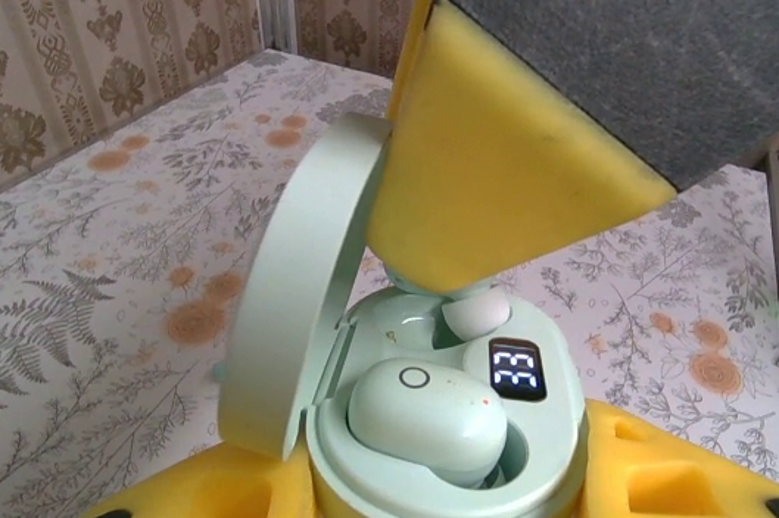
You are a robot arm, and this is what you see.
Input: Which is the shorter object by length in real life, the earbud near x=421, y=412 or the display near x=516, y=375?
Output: The display.
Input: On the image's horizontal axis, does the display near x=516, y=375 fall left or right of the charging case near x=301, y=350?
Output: Right.
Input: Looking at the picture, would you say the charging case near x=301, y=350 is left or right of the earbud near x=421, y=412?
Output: Left.
